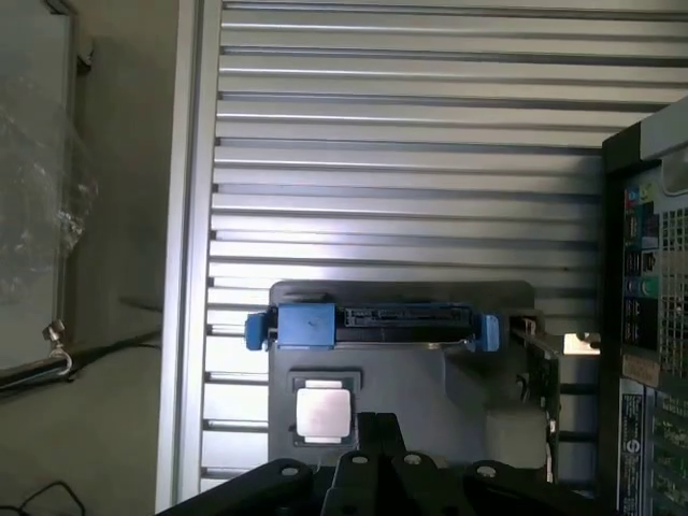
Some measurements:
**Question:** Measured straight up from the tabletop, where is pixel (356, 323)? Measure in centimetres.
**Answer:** 15.6 cm

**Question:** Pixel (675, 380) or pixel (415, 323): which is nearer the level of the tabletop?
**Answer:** Pixel (675, 380)

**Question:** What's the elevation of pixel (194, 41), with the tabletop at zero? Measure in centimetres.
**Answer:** 0.0 cm

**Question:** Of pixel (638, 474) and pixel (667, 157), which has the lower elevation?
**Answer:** Pixel (638, 474)

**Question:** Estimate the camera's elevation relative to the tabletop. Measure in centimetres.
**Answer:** 35.2 cm

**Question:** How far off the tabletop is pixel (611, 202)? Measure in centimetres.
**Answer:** 1.5 cm

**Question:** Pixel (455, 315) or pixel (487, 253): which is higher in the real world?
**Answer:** Pixel (455, 315)

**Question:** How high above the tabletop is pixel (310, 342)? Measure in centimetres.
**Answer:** 16.1 cm

